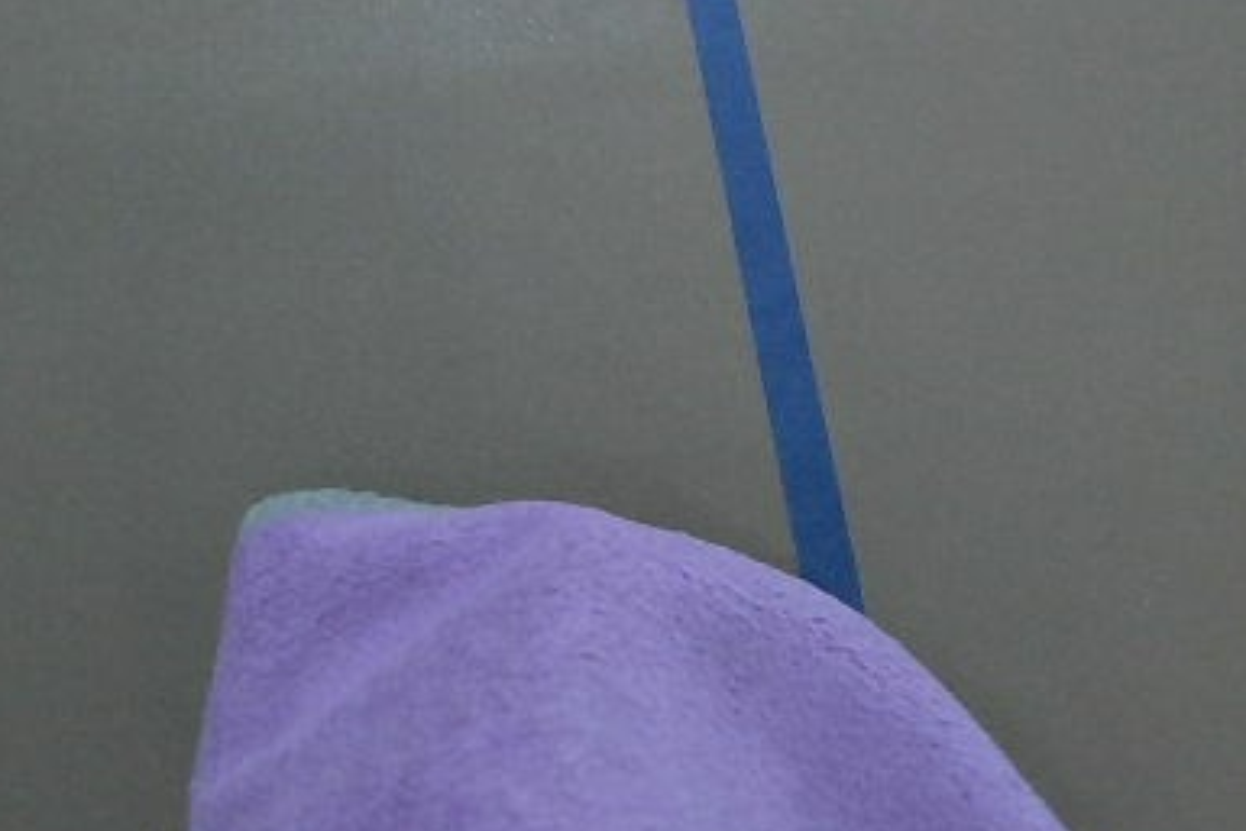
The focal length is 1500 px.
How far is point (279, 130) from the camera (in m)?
0.287
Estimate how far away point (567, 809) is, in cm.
20.5
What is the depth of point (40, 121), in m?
0.286
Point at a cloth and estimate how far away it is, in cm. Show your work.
Position in the image: (629, 790)
Opposite edges: (195, 758), (1008, 758)
Span in the image = 1008 - 195 = 813 px
Actual span ~ 12.3 cm
Distance from the camera = focal length * actual span / span in the image = 1500 * 12.3 / 813 = 22.7 cm
